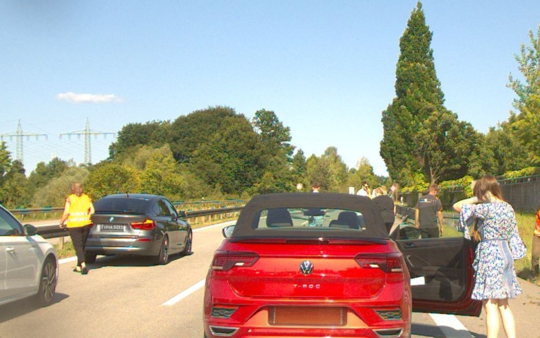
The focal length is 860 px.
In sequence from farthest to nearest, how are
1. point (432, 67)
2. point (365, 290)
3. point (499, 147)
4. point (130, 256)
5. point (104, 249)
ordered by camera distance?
point (432, 67), point (499, 147), point (130, 256), point (104, 249), point (365, 290)

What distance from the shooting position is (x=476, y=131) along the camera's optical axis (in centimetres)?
5425

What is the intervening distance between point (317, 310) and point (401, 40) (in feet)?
197

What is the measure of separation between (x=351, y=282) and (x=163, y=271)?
35.5ft

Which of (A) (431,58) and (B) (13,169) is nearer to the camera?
(A) (431,58)

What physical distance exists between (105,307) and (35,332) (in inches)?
82.7

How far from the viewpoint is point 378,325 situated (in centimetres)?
674

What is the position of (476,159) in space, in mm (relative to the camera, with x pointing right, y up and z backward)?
(12587, 574, -51696)

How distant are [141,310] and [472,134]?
140 ft

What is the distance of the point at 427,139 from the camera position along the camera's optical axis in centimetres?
5295

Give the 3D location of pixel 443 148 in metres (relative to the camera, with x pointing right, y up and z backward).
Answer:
(11.13, 1.28, -54.44)

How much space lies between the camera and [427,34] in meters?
64.8

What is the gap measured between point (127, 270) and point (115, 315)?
6.22 meters

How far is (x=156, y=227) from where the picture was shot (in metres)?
18.3

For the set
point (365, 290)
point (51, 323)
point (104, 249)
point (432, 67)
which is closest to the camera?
point (365, 290)

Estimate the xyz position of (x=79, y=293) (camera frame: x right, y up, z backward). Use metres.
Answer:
(-2.92, -1.83, -13.49)

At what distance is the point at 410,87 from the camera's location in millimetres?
63320

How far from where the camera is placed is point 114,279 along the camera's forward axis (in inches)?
617

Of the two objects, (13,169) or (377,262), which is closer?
(377,262)

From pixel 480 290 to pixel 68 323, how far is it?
4967mm

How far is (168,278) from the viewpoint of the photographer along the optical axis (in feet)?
51.5

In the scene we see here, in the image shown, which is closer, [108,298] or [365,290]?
[365,290]

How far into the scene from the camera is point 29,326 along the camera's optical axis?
1014 cm
